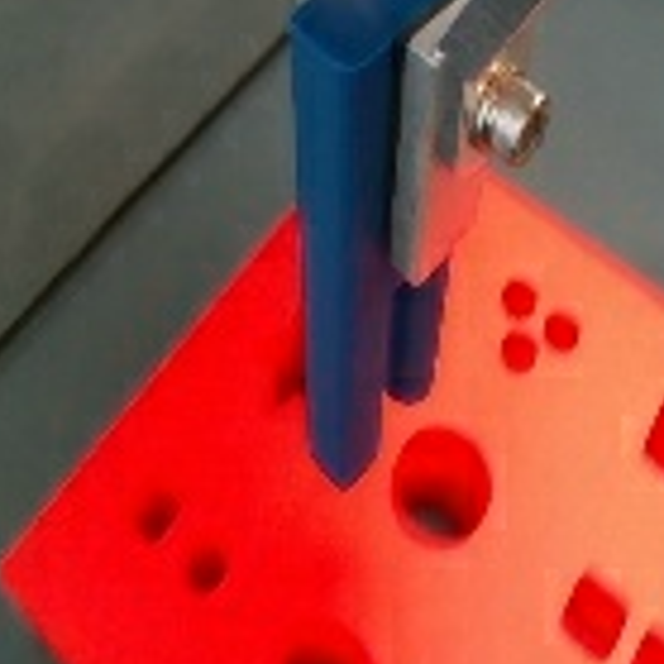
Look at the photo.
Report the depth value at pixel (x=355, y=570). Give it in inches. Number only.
10.2

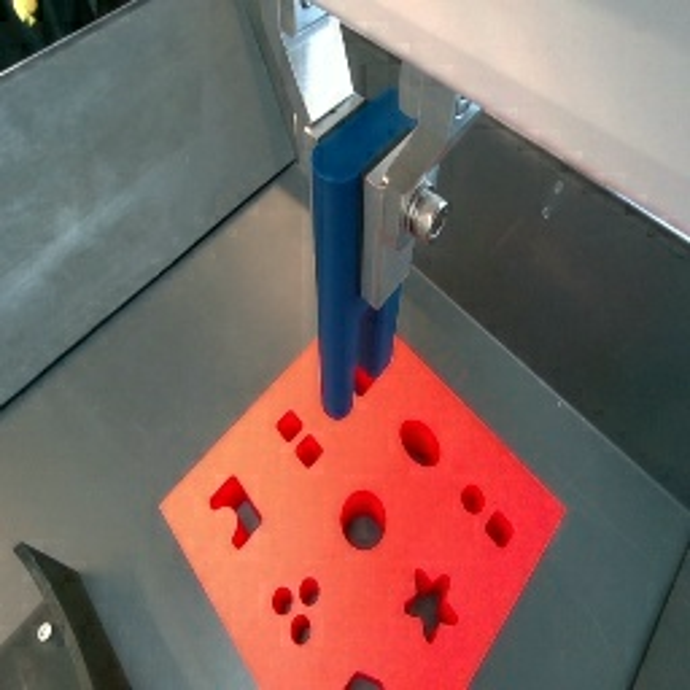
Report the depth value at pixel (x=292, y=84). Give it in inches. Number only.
4.8

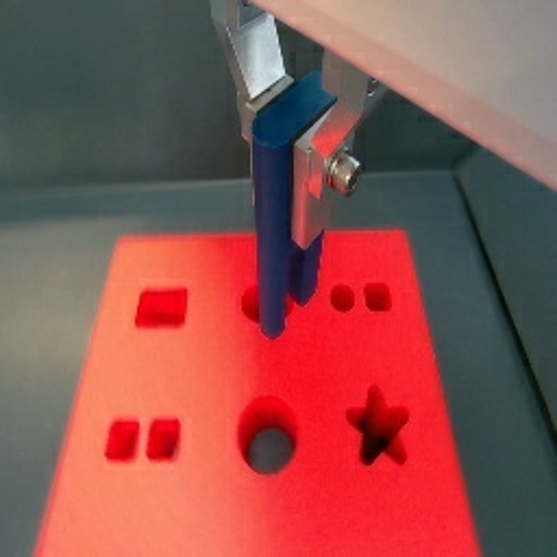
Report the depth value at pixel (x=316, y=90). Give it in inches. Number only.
5.0

